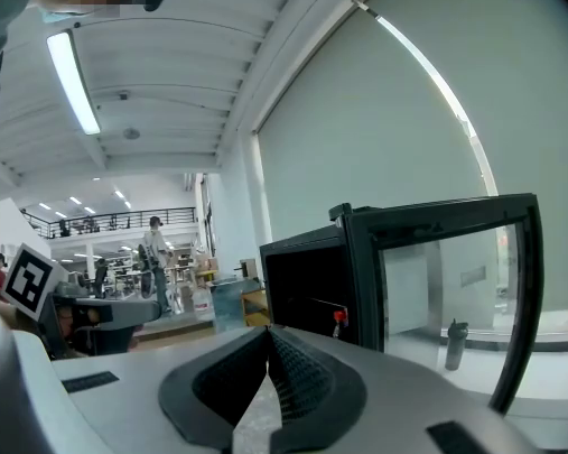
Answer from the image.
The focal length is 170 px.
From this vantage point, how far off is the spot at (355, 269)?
16.9 cm
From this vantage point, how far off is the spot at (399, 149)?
78.9 cm
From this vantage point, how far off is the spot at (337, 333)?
37.5 cm
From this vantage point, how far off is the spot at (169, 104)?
160.2 cm
